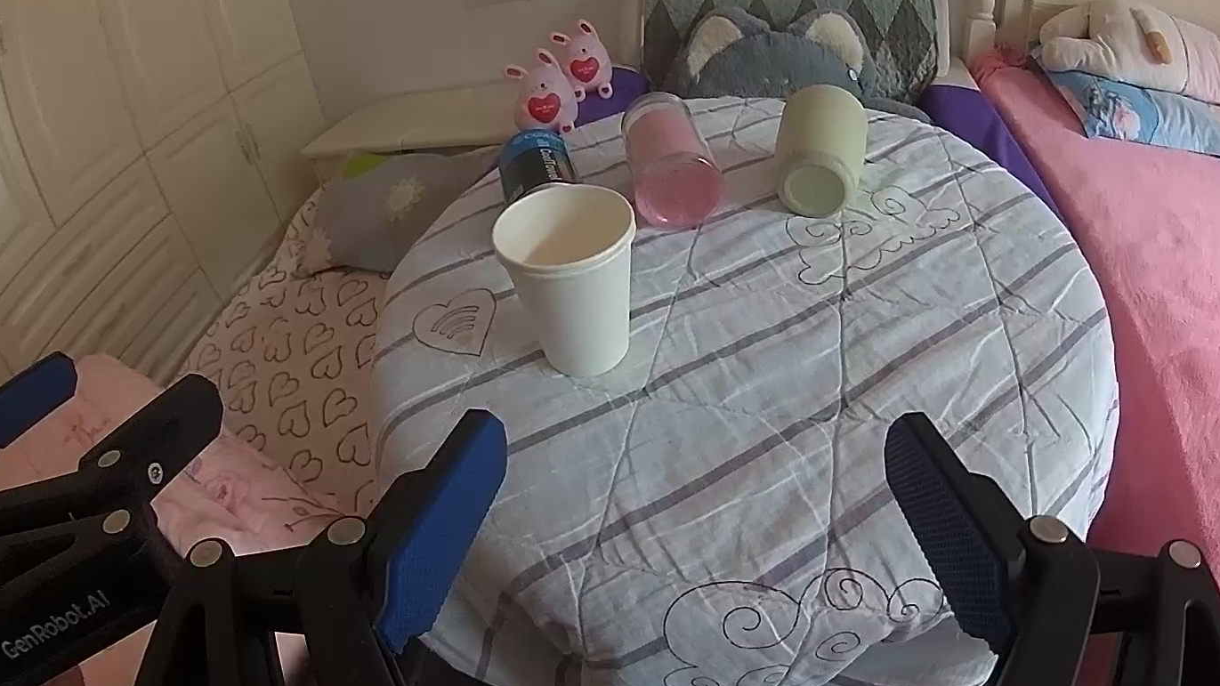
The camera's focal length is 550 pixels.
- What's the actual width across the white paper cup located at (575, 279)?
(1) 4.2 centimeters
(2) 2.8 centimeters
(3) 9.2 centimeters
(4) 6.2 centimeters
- (4) 6.2 centimeters
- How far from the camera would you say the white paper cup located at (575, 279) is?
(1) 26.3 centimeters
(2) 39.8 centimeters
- (1) 26.3 centimeters
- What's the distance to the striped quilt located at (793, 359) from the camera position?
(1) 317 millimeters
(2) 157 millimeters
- (1) 317 millimeters
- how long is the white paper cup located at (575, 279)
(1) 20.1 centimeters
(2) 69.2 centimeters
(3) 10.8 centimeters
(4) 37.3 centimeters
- (3) 10.8 centimeters
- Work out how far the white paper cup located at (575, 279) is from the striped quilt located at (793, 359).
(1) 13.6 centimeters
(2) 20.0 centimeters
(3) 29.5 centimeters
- (1) 13.6 centimeters
